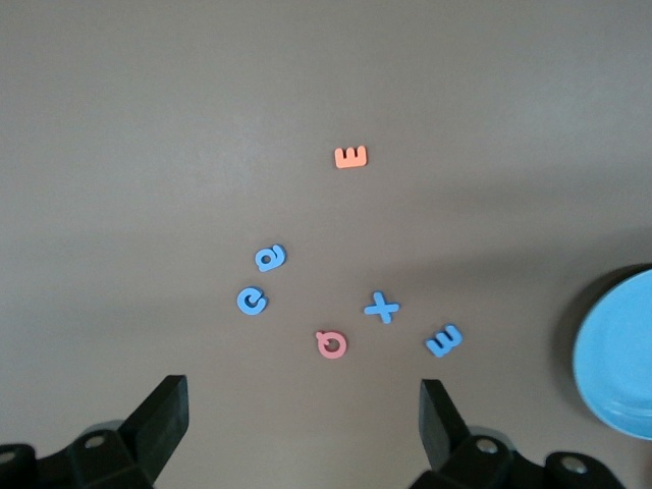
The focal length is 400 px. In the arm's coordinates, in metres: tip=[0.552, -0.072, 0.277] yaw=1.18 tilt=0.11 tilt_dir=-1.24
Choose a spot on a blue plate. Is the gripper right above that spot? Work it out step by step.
Blue plate: pixel (612, 357)
Where the gripper would land: (341, 263)
Offset right in the picture ≈ 0.300 m
Offset up in the picture ≈ -0.106 m
Picture right, in the arm's axes = (cos(yaw), sin(yaw)) = (cos(1.18), sin(1.18)) = (0.381, 0.925)
Picture up, in the arm's axes = (-sin(yaw), cos(yaw)) = (-0.925, 0.381)
Move = offset right × picture right + offset up × picture up = 0.300 × (0.381, 0.925) + (-0.106) × (-0.925, 0.381) = (0.212, 0.237) m
Goal = tip + move = (0.552, -0.072) + (0.212, 0.237) = (0.764, 0.165) m
Length of the move = √(0.212² + 0.237²) = 0.318 m
Lined up (within 0.02 m)? 0.318 ≥ 0.02, so no
